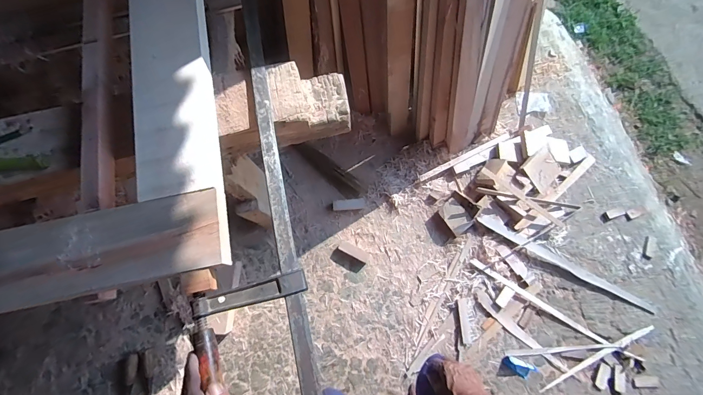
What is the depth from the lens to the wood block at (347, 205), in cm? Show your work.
Edge pixels: (332, 206), (365, 203)
Actual span across the line of sight ≈ 12.7 cm
Span in the image = √((365 - 332)² + (206 - 203)²) = 33 px
Focal length ≈ 330 px
Depth = focal length × actual span / span in the image = 330 × 12.7 / 33 = 127.0 cm
